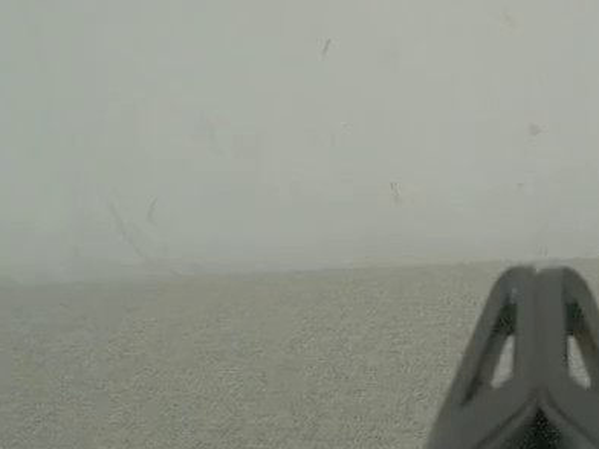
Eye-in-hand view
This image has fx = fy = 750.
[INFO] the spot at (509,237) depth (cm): 62.7
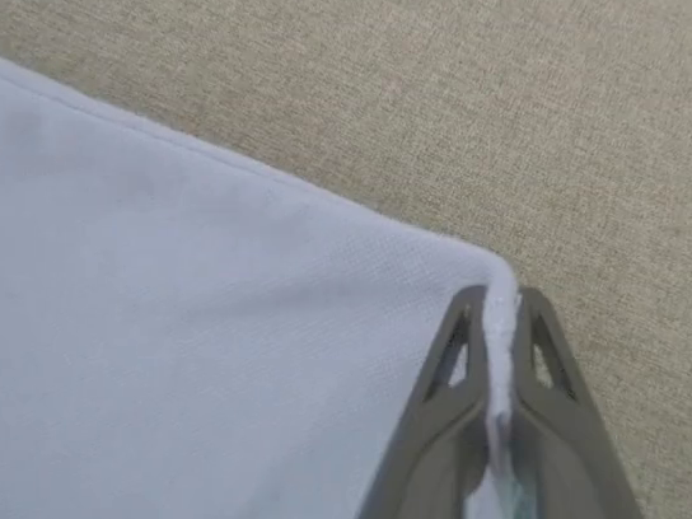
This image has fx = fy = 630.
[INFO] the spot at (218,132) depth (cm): 20.1
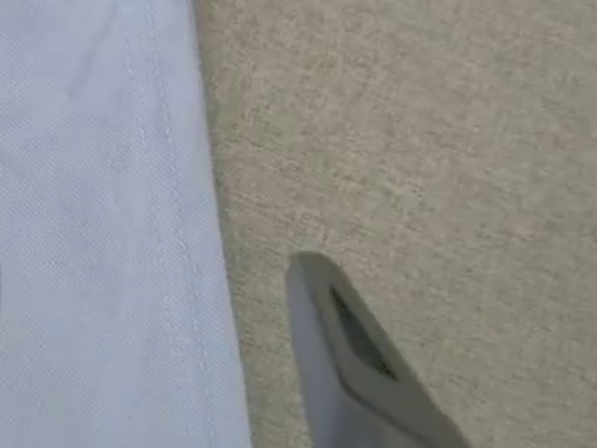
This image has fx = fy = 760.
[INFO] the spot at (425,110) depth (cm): 21.6
